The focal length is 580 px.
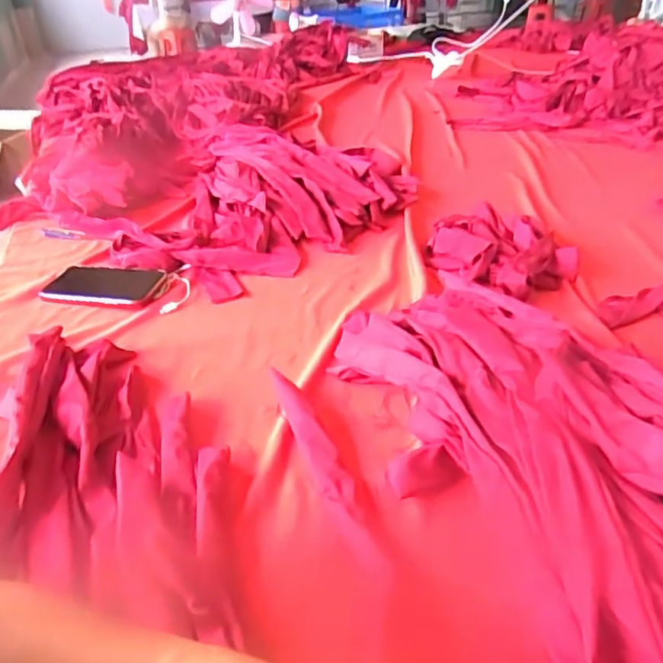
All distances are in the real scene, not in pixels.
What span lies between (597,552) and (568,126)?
138.4 centimetres

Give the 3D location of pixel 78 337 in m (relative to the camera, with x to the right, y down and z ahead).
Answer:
(-0.293, 0.008, 0.670)

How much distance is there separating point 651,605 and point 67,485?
41.6 cm

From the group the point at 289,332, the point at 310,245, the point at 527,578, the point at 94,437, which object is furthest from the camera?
the point at 310,245

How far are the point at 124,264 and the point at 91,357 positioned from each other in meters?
0.224

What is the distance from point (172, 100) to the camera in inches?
64.47

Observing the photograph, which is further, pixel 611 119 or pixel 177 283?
pixel 611 119

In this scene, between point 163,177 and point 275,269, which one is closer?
point 275,269

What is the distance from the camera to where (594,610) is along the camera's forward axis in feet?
1.121

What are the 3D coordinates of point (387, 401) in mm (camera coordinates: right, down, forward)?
(55, 69, 568)

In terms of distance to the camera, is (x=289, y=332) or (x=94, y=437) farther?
(x=289, y=332)

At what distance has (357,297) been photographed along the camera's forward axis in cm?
72.9

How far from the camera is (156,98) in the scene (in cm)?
162.3

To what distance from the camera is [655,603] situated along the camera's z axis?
0.327 metres

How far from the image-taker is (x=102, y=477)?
1.535ft

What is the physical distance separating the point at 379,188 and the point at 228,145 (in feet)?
1.199

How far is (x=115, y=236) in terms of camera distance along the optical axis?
89.7 cm

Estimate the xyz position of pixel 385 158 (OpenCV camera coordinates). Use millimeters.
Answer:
(111, -358, 1197)

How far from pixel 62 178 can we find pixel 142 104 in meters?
0.677

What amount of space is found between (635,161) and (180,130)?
3.514 feet

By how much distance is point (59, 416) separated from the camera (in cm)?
51.3

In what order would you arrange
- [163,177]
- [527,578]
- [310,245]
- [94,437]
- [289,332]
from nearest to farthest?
[527,578] → [94,437] → [289,332] → [310,245] → [163,177]

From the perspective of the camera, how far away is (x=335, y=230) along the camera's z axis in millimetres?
878
